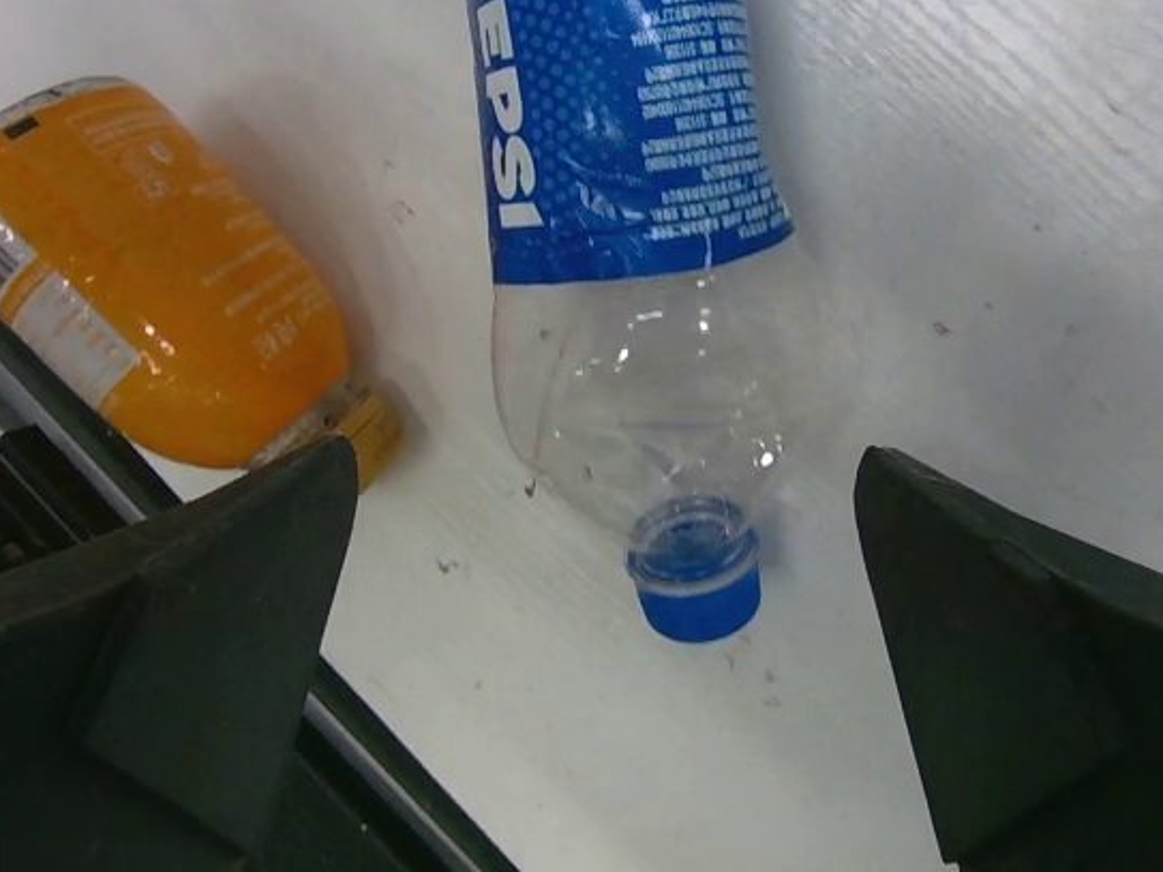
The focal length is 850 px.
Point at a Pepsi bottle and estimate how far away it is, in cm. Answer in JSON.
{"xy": [617, 125], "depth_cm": 14.5}
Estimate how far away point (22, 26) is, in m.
0.261
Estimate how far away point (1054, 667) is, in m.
0.081
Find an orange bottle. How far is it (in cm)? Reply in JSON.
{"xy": [146, 283], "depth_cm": 18.9}
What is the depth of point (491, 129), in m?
0.159
